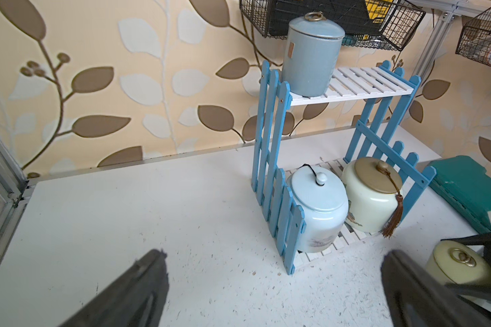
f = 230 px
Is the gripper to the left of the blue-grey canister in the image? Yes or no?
Yes

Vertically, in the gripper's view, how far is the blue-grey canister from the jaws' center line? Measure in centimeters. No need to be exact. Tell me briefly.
Approximately 6 centimeters up.

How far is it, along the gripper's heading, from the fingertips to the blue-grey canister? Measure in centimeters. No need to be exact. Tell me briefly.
25 centimeters forward.

